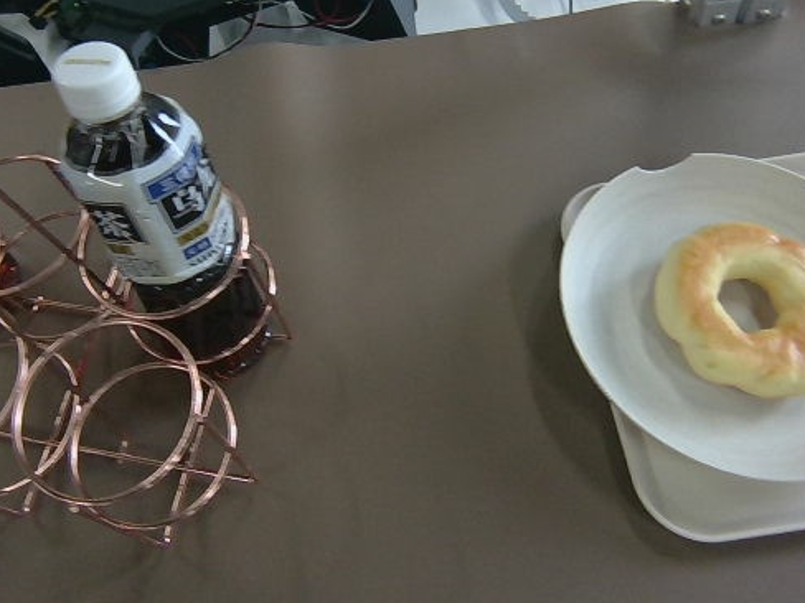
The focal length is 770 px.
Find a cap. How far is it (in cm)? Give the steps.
Pixel: (93, 74)
Opposite edges: (61, 99), (130, 64)
Span in pixels = sqrt((130 - 61)^2 + (99 - 64)^2) = 77 px
Actual span: about 3.2 cm
Distance from the camera = focal length * actual span / span in pixels = 770 * 3.2 / 77 = 32.0 cm
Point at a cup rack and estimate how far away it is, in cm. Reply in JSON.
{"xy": [68, 401], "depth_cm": 46.8}
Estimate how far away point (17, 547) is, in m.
0.433
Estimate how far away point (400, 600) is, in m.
0.405
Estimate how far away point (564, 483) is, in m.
0.424
